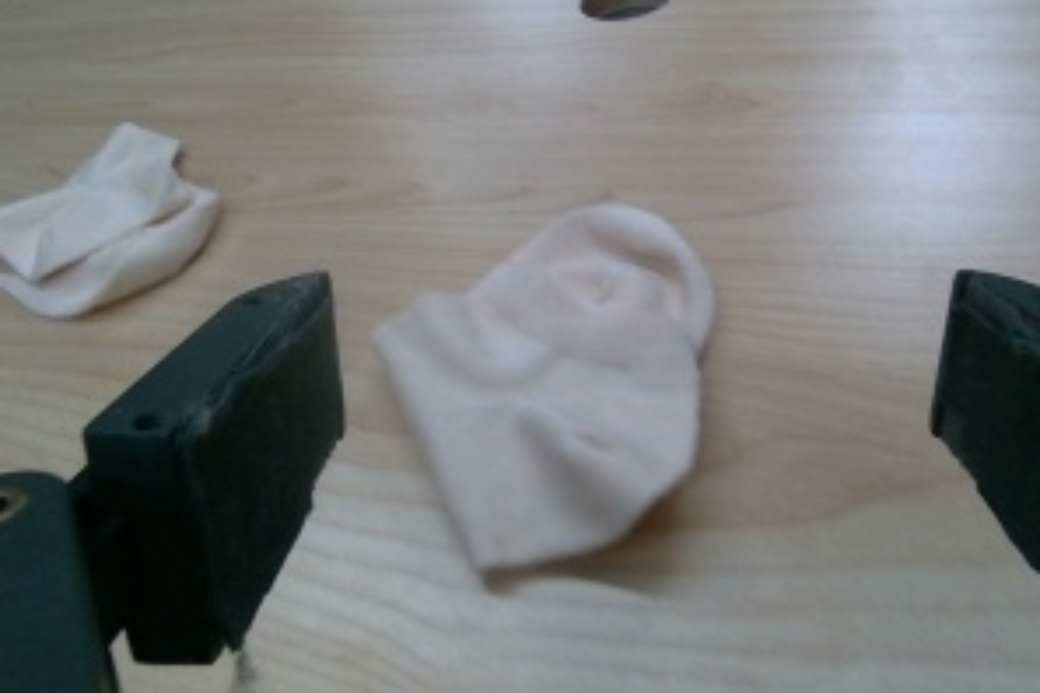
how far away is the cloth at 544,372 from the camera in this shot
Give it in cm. ~21.0 centimeters
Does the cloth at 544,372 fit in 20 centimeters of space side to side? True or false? true
